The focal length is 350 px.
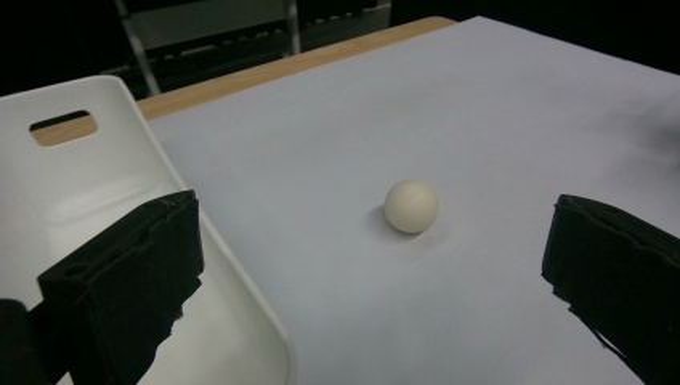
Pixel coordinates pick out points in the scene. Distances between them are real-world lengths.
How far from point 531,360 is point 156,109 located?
45.4 cm

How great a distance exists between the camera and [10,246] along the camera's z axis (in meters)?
0.245

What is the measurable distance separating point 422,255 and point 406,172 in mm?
95

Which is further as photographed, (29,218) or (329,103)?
(329,103)

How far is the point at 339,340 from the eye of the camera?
21.0 cm

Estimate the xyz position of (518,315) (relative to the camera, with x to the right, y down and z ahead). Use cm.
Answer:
(11.5, 7.8, 22.2)

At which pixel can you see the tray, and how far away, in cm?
[97,169], 28.4 cm

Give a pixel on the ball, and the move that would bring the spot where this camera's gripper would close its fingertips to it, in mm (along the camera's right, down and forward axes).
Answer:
(411,207), offset (41, 3, 135)

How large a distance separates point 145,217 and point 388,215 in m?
0.202

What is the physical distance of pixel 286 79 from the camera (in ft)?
1.517

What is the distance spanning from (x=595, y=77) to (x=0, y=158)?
0.639m

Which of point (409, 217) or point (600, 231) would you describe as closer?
point (600, 231)

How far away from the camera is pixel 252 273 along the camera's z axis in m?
0.244

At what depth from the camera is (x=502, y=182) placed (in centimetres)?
31.4

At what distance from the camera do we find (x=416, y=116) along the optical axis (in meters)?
0.396

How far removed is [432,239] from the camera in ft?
0.874

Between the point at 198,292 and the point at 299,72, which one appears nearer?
the point at 198,292

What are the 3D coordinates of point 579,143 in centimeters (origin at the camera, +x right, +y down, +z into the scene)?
(24.8, -5.1, 35.8)

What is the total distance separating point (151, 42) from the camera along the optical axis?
149.3 centimetres
